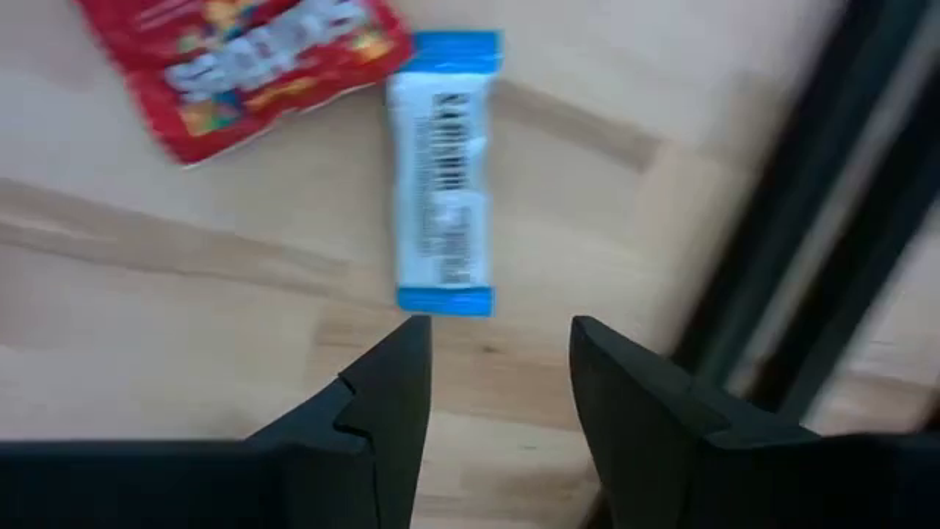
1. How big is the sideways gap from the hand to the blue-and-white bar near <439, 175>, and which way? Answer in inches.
0.8 in left
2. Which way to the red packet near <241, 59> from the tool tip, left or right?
left
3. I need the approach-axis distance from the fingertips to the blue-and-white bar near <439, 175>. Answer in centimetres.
6.0 cm
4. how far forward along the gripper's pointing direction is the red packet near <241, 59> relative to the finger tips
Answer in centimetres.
4.7 cm
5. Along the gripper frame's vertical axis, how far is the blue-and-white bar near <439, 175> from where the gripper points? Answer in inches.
1.1 in up
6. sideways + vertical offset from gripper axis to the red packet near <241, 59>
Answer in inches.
2.9 in left, 2.4 in up
